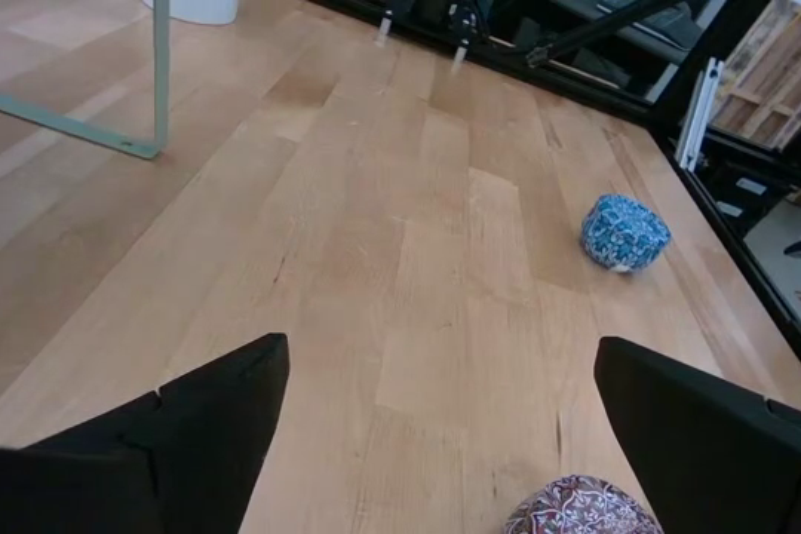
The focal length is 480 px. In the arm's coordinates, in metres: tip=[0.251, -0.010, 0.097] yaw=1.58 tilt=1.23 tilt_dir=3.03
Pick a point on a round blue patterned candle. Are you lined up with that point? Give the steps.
Round blue patterned candle: pixel (626, 235)
Spot straight below the gripper: below the image
Error right in the image: about 0.197 m
Error up in the image: about 0.224 m
Image right, in the arm's axes = (cos(yaw), sin(yaw)) = (cos(1.58), sin(1.58)) = (-0.009, 1.000)
Image up, in the arm's axes = (-sin(yaw), cos(yaw)) = (-1.000, -0.009)
Move = error right * image right + error up * image up = 0.197 * (-0.009, 1.000) + 0.224 * (-1.000, -0.009) = (-0.226, 0.195) m
Target = tip + move = (0.251, -0.010) + (-0.226, 0.195) = (0.025, 0.185) m
Length of the move = sqrt((-0.226)^2 + 0.195^2) = 0.298 m
Lined up (within 0.02 m)? 0.298 >= 0.02, so no
